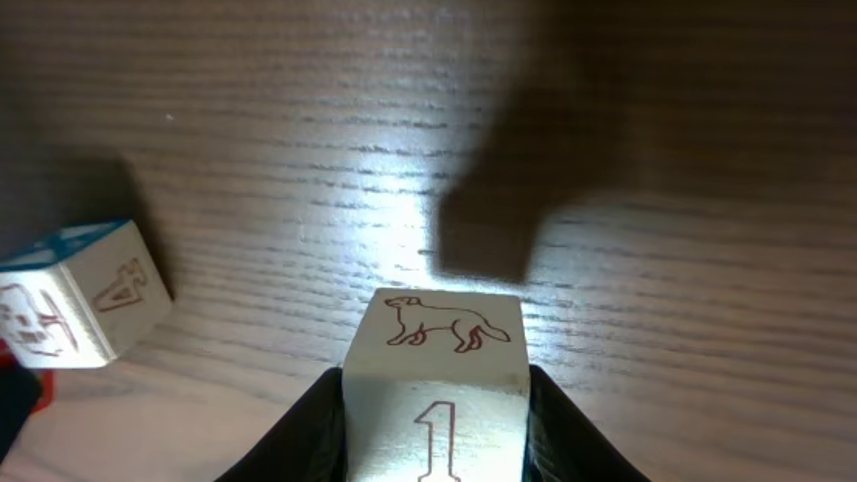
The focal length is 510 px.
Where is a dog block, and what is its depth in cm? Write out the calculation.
Position in the image: (437, 361)
Edges: (344, 396), (527, 401)
Span in the image = √((527 - 344)² + (401 - 396)²) = 183 px
Actual span ≈ 3.1 cm
Distance = focal length × actual span / span in the image = 510 × 3.1 / 183 = 8.6 cm
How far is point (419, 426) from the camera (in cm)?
8.6
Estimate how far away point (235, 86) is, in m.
0.119
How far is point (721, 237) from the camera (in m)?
0.108
